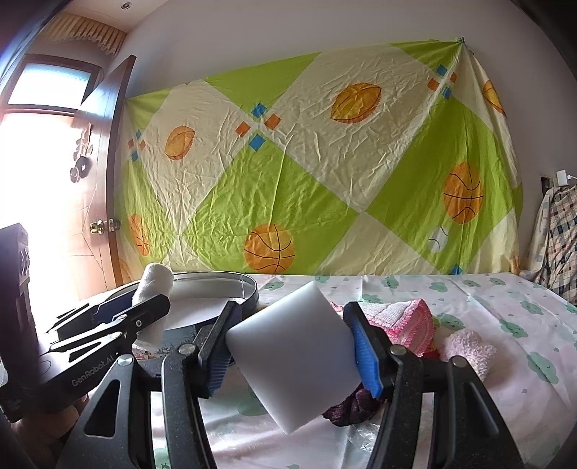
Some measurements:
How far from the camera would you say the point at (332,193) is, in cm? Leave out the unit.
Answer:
52.5
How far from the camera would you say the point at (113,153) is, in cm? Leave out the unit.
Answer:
69.1
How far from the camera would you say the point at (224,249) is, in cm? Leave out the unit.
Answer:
63.9
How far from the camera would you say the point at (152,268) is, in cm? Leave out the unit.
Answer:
17.7
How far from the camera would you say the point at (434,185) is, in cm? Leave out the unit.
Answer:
46.9
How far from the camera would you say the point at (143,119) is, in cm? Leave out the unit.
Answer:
65.0
